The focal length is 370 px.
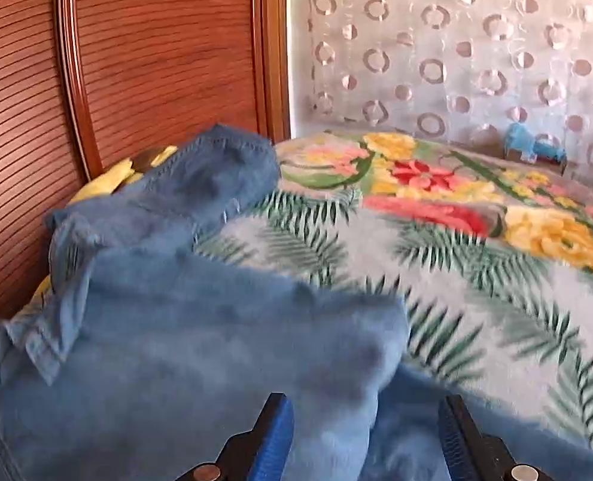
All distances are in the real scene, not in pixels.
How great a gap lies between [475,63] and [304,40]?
3.124ft

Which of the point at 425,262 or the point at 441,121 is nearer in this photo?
the point at 425,262

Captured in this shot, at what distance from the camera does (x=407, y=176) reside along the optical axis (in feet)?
3.482

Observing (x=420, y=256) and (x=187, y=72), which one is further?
(x=187, y=72)

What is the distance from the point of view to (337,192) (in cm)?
96.7

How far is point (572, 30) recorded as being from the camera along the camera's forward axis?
119.5 cm

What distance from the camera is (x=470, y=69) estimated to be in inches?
62.33

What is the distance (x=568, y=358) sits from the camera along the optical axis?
219 millimetres

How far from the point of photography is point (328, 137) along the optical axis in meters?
1.302

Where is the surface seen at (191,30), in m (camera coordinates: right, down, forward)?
(-0.317, -0.605, 0.930)

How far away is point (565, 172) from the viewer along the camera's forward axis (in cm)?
150.8

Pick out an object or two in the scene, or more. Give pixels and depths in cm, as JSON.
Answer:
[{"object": "bed", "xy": [547, 286], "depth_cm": 28.7}]

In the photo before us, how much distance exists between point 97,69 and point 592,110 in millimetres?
1905

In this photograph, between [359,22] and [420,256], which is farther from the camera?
[359,22]

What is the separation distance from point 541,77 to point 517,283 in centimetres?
167.6

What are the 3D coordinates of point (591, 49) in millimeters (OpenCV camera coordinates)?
(1246, -984, 1176)

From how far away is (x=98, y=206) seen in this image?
38.7 cm

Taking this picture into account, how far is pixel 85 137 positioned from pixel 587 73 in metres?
1.915
